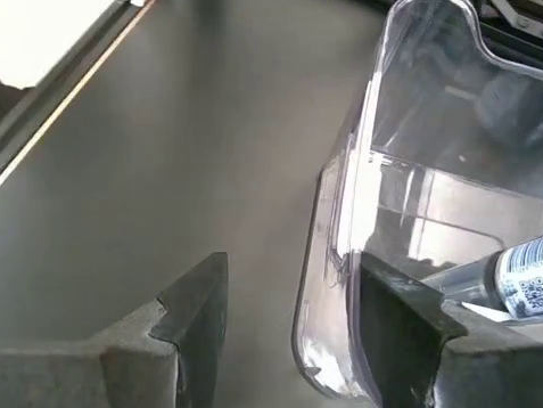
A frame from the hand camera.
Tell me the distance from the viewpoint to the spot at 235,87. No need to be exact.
24 cm
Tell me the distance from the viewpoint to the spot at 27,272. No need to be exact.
18 cm
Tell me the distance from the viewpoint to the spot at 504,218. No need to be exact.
24 cm
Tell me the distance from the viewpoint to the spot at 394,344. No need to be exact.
8 cm
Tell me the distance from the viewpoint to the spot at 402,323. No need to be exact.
8 cm
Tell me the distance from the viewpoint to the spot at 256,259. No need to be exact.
20 cm
